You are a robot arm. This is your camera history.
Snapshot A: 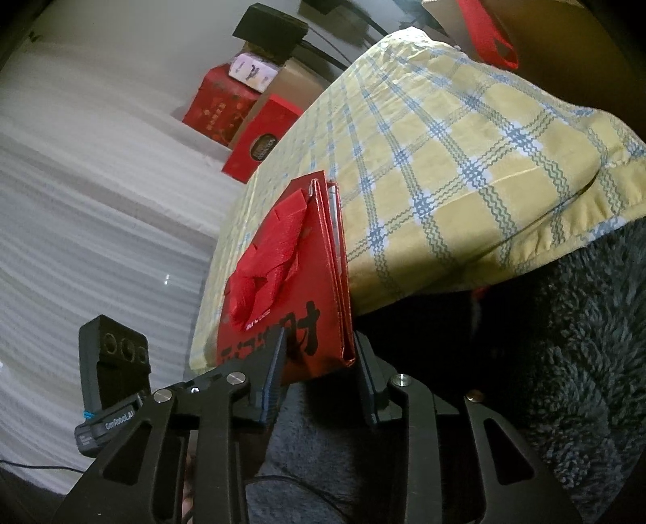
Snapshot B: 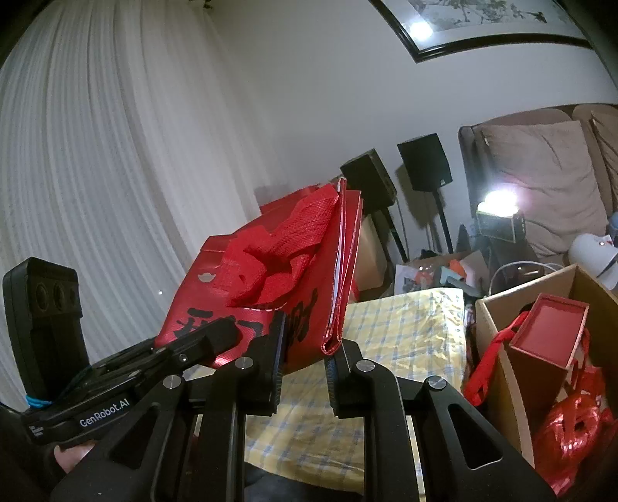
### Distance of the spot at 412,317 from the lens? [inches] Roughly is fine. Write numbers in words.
Sixteen inches.

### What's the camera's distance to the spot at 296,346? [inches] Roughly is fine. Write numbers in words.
Four inches.

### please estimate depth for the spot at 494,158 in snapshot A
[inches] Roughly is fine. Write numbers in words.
Three inches.

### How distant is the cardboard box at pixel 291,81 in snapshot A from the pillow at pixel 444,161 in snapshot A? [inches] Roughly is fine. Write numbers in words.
Twenty-nine inches.

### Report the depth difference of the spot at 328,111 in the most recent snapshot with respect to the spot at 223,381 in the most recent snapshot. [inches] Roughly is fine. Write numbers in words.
Thirty-nine inches.

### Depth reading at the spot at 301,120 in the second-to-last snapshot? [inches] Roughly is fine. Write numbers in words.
Fifteen inches.

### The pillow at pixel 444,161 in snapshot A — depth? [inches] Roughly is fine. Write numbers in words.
Four inches.

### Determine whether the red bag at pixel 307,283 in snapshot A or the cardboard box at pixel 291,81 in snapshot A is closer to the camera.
The red bag.

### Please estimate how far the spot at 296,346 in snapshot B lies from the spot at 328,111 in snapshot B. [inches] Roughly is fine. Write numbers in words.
Forty-nine inches.

